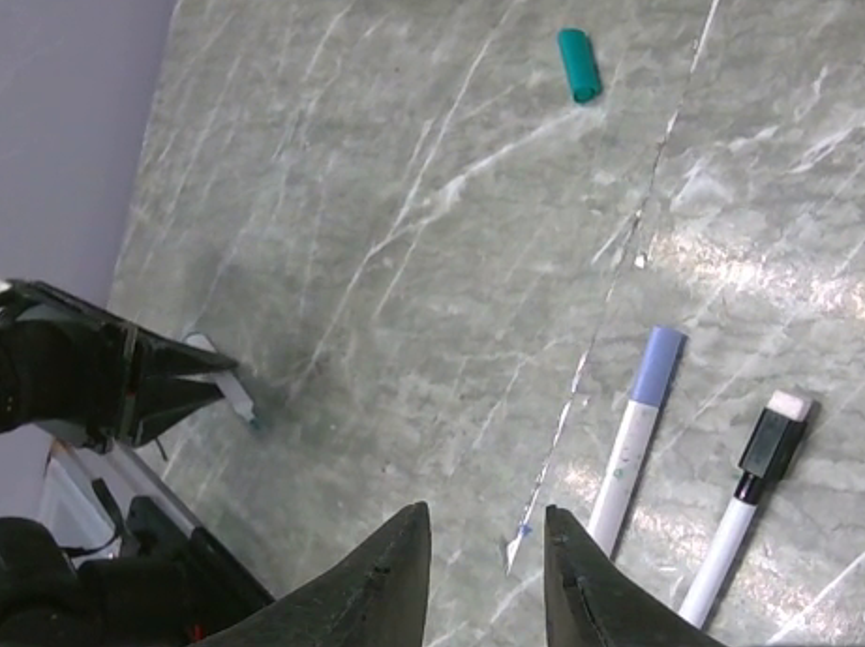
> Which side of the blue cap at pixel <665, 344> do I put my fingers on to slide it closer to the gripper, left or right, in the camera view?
right
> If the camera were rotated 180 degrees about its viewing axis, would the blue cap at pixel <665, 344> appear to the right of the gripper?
no
